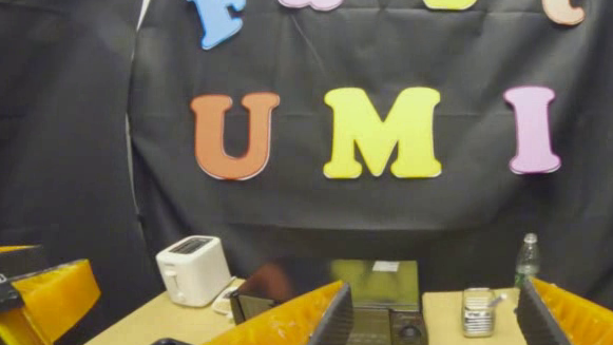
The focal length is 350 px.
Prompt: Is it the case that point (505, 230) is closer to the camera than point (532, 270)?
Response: No

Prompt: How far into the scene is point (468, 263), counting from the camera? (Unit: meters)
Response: 0.923 meters

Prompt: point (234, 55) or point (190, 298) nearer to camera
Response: Point (190, 298)

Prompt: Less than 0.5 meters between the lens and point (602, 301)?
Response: No

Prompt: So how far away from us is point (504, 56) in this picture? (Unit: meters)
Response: 0.868 meters

